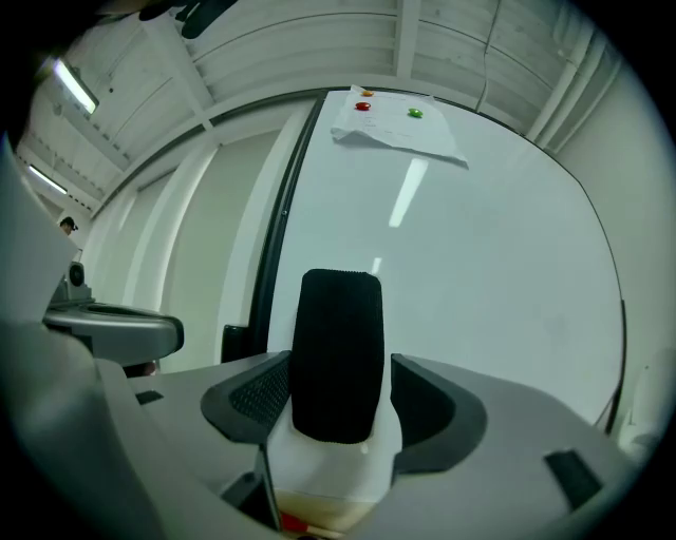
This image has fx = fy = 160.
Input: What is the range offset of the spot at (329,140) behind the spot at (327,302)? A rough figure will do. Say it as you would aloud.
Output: nine centimetres
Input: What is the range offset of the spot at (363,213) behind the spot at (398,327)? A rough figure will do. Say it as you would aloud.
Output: three centimetres
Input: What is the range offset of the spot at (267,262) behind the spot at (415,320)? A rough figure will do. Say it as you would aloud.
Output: two centimetres
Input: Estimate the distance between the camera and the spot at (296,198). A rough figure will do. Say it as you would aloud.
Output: sixteen centimetres
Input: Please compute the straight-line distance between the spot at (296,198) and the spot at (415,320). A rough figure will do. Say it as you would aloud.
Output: sixteen centimetres
